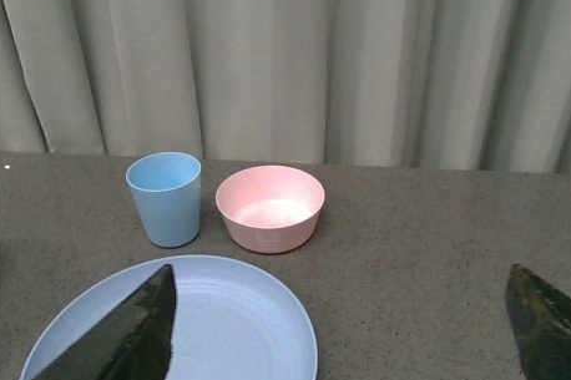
In the gripper's own coordinates, how far up or down is the plate seen at (244, 349) from its approach axis? Round it.

Down by 27 cm

Is the gripper to the left of the plate seen at (244, 349) in the image? Write 1 for yes and 0 for no.

0

How far ahead of your fingertips is the plate seen at (244, 349), counting only the way the gripper faces? Round it.

21 cm

